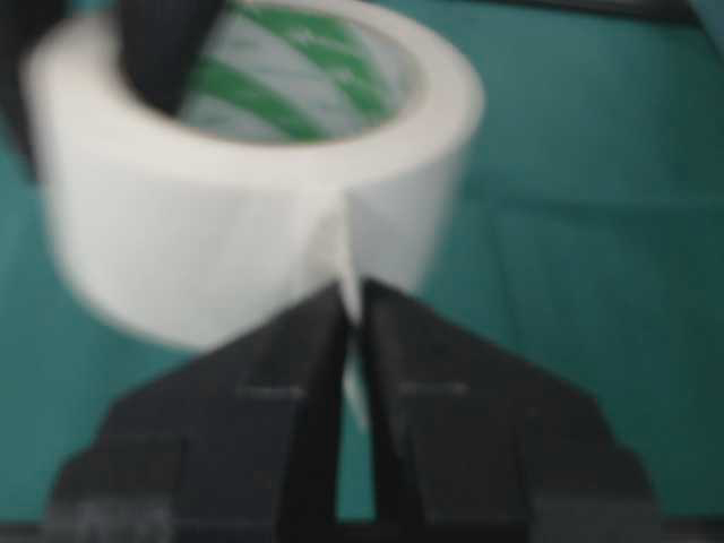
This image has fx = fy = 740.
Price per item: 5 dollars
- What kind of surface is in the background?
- The background is a dark green surface with faint lines or creases.
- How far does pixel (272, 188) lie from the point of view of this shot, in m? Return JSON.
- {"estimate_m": 0.124}
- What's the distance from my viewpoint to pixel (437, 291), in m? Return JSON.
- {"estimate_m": 0.379}
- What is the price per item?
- The price is 5 dollars per item.
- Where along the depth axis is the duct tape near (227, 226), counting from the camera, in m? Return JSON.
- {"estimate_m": 0.128}
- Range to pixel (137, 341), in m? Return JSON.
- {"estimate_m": 0.334}
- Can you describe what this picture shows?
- A blurry close-up shows a white roll of tape with a green and white striped inner core, held near dark gripper fingers over a green surface.
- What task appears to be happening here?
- Pulling tape off a roll
